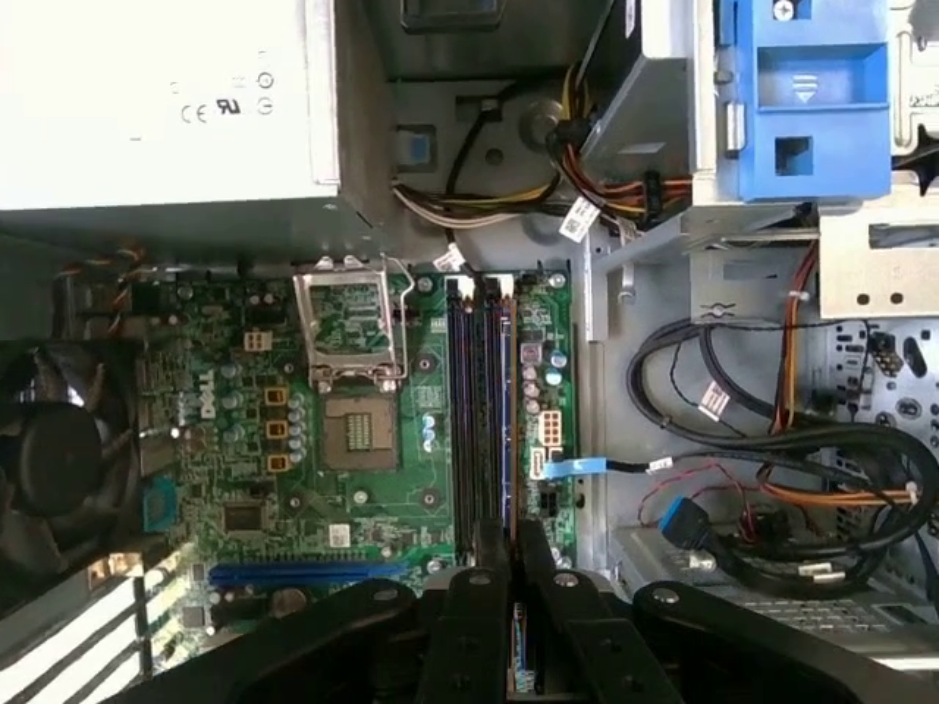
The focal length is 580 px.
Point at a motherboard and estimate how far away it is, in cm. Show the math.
Pixel: (354, 417)
Edge pixels: (152, 474), (575, 442)
Size in pixels = √((575 - 152)² + (474 - 442)²) = 424 px
Actual size ≈ 23.2 cm
Distance = focal length · actual size / size in pixels = 580 · 23.2 / 424 = 31.7 cm
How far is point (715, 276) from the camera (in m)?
0.274
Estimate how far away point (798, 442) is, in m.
0.291
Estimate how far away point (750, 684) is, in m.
0.091
